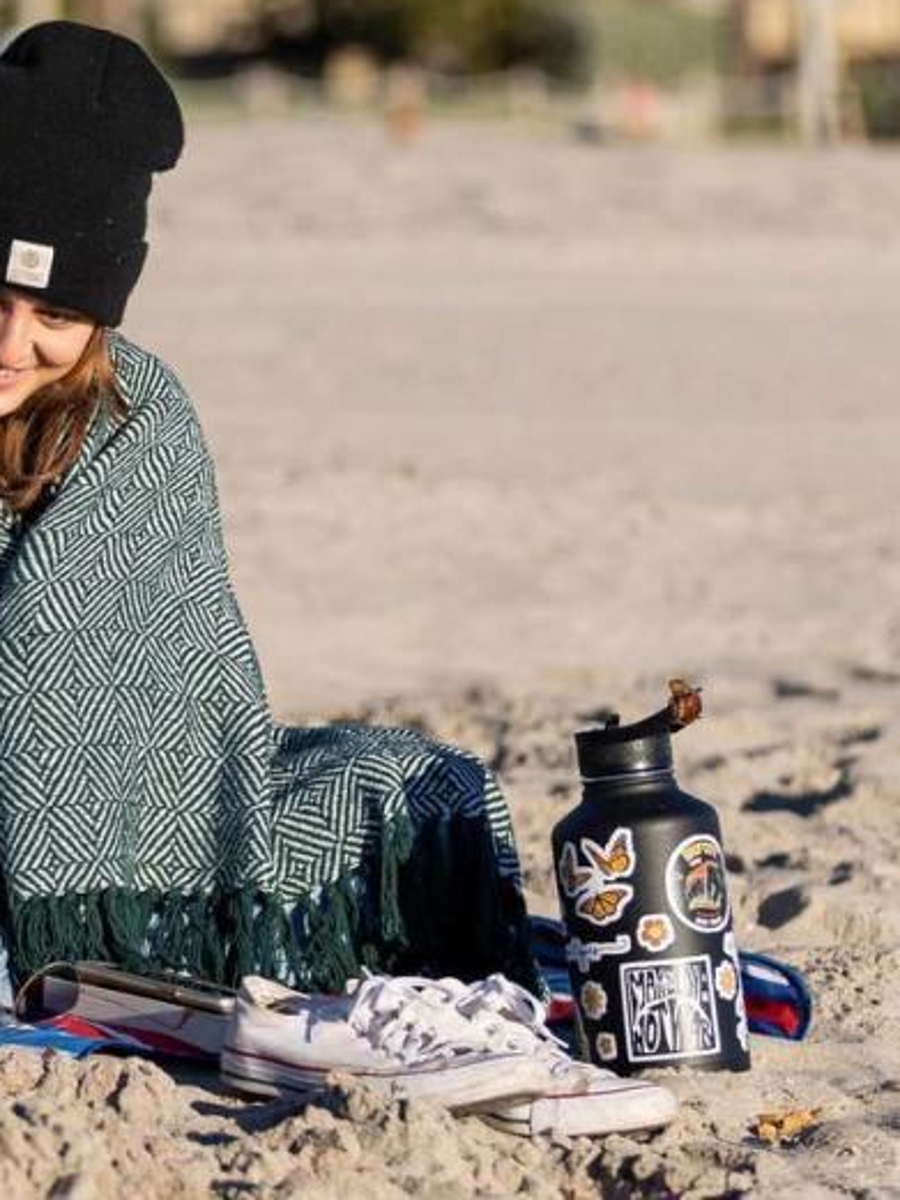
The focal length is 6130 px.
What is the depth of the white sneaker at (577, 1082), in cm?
722.3
